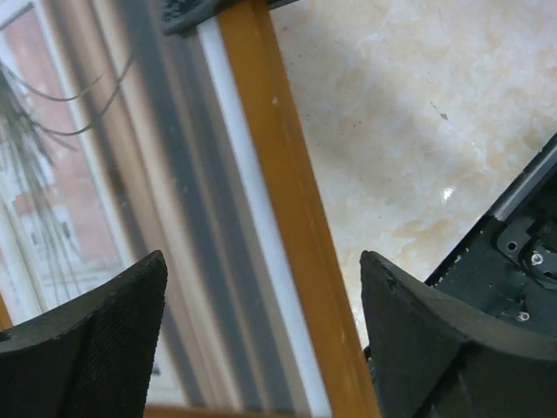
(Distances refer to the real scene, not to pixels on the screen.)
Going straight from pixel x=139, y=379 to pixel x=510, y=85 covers 39 cm.
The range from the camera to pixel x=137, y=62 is 23 cm.
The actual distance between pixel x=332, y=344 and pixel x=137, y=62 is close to 18 cm.
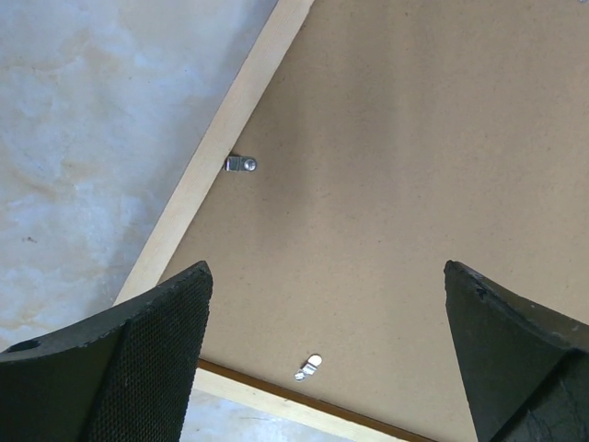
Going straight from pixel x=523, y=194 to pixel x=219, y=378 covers 23 cm.
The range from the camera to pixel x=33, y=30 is 19 cm.
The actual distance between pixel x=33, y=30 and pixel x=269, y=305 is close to 18 cm.
